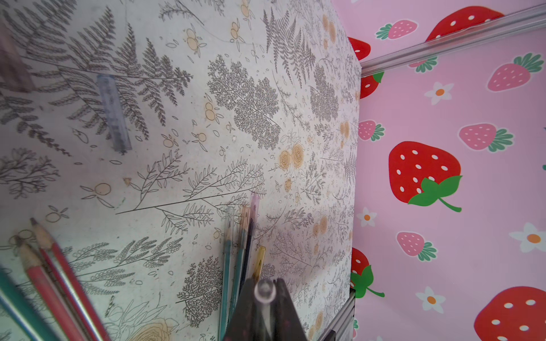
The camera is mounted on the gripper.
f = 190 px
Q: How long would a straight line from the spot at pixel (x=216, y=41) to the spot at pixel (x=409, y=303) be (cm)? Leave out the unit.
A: 75
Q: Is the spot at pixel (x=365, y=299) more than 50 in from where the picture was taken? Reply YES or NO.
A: NO.
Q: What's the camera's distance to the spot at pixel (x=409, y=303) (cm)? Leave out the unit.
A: 55
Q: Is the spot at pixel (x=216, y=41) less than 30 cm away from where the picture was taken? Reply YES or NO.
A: YES.
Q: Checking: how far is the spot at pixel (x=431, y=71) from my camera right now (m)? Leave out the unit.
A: 0.54
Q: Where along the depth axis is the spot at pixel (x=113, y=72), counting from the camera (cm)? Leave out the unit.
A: 13
